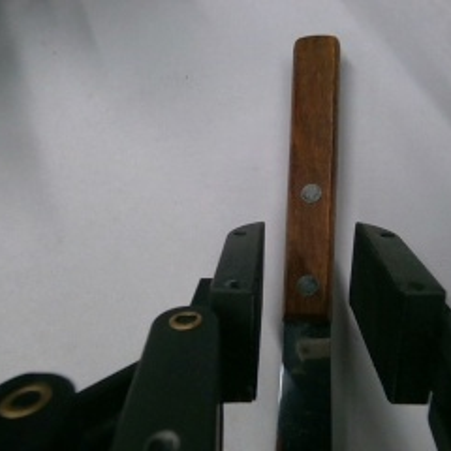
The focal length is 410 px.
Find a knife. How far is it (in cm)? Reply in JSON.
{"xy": [305, 406], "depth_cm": 8.6}
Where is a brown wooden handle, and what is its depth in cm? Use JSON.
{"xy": [316, 49], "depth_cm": 12.9}
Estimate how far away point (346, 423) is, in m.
0.101
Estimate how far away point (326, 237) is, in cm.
9.6
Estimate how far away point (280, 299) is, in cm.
10.0
